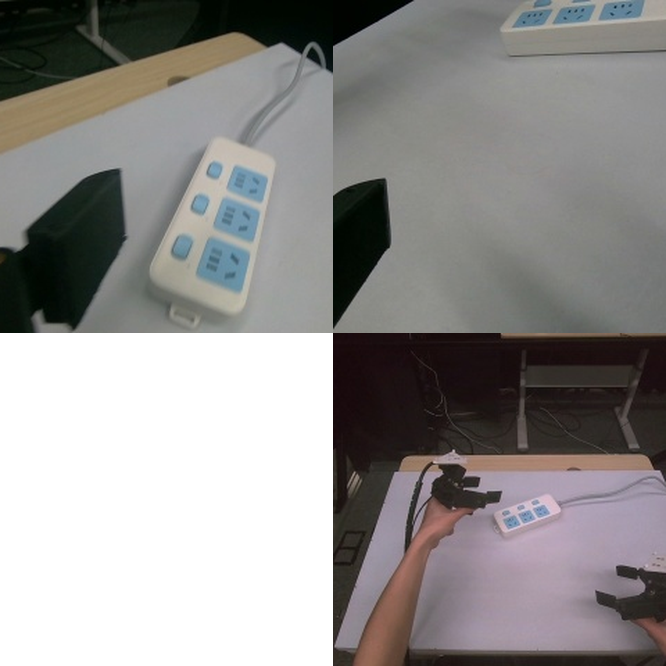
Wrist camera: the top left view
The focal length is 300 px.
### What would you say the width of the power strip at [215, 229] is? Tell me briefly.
Just about 0.071 meters.

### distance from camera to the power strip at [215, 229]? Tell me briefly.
0.238 meters, roughly.

